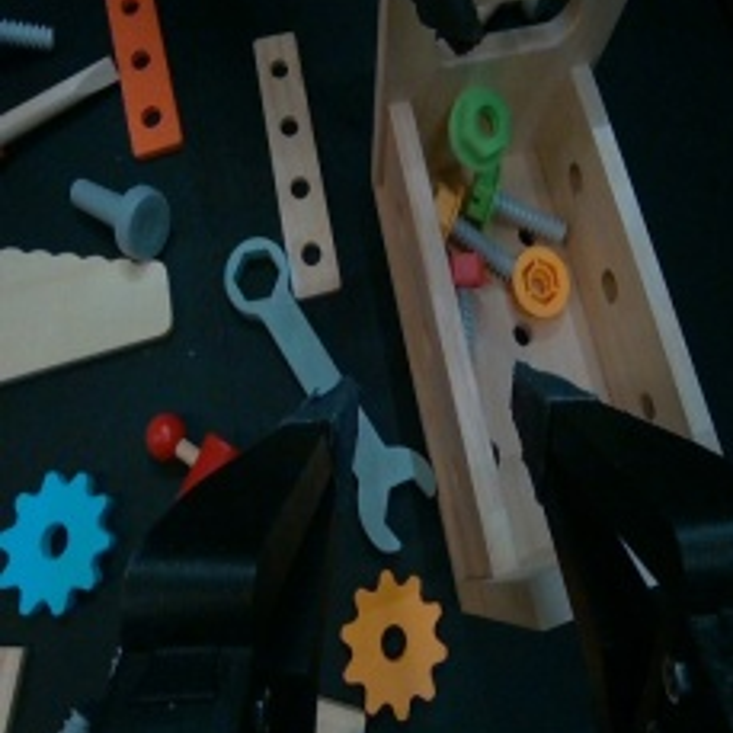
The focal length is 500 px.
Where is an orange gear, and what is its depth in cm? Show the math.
Position in the image: (401, 641)
Endpoints: (344, 644), (443, 644)
Apparent span = 443 - 344 = 99 px
True span ≈ 5.0 cm
Distance = focal length × true span / apparent span = 500 × 5.0 / 99 = 25.3 cm
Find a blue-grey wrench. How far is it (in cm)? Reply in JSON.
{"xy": [315, 366], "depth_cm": 28.7}
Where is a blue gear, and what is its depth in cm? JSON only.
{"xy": [49, 539], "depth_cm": 25.4}
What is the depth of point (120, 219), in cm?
27.5
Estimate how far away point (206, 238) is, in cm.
30.7
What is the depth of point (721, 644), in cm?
7.0
